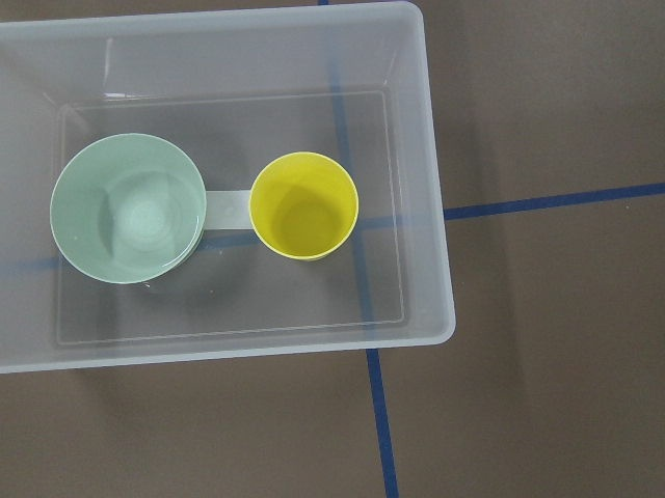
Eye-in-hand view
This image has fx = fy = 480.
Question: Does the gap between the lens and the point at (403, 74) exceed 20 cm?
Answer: yes

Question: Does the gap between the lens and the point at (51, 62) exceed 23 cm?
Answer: yes

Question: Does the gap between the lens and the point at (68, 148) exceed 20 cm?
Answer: yes

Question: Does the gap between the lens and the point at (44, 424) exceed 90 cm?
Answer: no

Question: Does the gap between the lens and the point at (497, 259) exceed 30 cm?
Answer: yes

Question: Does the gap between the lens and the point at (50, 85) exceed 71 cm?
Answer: no

